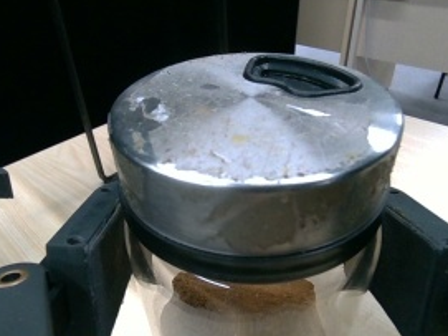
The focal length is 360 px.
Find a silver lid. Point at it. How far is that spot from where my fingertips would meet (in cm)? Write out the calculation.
Where the fingertips would meet: pixel (240, 206), depth ≈ 11.2 cm
Silver lid: pixel (255, 164), depth ≈ 4.7 cm
Ahead = object depth − fingertip depth = 4.7 − 11.2 = -6.5 cm
Right of the fingertips ≈ -0.3 cm
Down from the fingertips ≈ -1.0 cm
Total distance = √(ahead² + right² + down²) = √((-6.5)² + (-0.3)² + (-1.0)²) = 6.6 cm
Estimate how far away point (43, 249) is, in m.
0.310
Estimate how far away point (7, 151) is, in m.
1.230
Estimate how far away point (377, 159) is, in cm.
4.9
